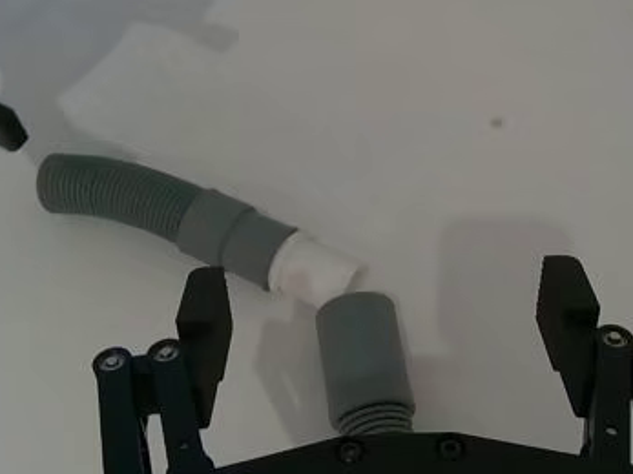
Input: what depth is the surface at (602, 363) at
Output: 14.2 centimeters.
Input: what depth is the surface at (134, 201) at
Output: 27.3 centimeters.
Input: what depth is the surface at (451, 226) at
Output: 27.6 centimeters.
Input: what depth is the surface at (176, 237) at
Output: 27.5 centimeters.
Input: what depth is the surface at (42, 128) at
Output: 32.8 centimeters.
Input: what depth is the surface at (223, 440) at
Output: 24.9 centimeters.
